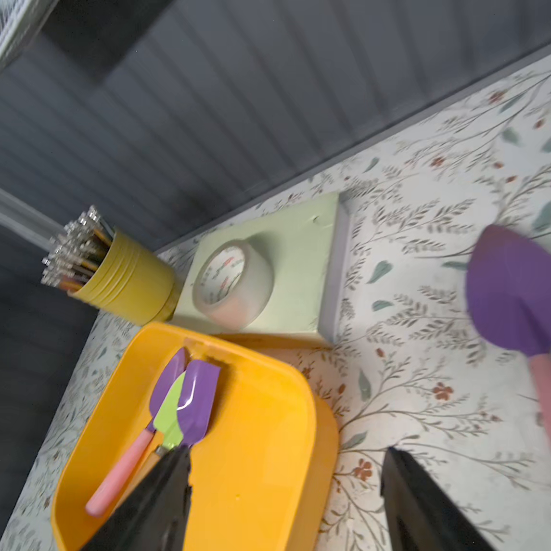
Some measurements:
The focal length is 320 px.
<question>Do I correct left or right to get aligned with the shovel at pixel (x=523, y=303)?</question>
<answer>From what I can see, right.</answer>
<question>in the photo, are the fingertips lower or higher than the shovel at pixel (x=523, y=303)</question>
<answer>In the photo, the fingertips appear lower than the shovel at pixel (x=523, y=303).</answer>
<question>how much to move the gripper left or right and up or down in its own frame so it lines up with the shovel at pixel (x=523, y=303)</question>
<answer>It's 7.2 inches right and 1.6 inches down in the gripper's frame.</answer>
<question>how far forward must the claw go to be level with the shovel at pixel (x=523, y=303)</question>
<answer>About 6.4 inches along the axis.</answer>
